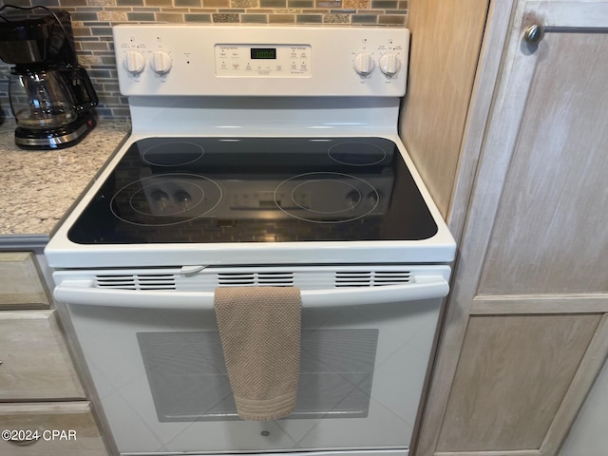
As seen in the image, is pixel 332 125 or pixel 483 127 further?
pixel 332 125

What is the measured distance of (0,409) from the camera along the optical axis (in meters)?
1.05

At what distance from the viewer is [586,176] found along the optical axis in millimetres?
810

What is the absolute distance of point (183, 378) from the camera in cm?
96

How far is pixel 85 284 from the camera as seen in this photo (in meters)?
0.80

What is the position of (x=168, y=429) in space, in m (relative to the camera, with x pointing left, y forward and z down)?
(0.31, 1.06, 0.46)

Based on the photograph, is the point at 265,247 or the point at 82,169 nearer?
the point at 265,247

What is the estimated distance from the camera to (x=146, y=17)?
1.17 metres

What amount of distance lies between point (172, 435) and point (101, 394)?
0.20 m

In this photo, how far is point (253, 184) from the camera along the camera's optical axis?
1.02 m

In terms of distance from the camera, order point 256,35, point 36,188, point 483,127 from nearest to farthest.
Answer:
point 483,127 < point 36,188 < point 256,35

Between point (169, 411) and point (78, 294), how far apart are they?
15.2 inches

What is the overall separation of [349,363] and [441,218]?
0.35 metres

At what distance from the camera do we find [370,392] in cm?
101

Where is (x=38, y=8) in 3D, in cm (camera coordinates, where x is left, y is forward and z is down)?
(63, 108, -52)

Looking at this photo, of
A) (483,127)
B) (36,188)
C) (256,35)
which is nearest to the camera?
(483,127)

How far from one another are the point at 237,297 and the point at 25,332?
0.47 m

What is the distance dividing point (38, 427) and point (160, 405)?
0.33 meters

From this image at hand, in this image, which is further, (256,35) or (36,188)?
(256,35)

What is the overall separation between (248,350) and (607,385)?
0.85m

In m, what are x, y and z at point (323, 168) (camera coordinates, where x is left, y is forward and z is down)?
(-0.05, 1.09, -0.14)

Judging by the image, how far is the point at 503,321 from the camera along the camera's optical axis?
3.24ft

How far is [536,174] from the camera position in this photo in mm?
808
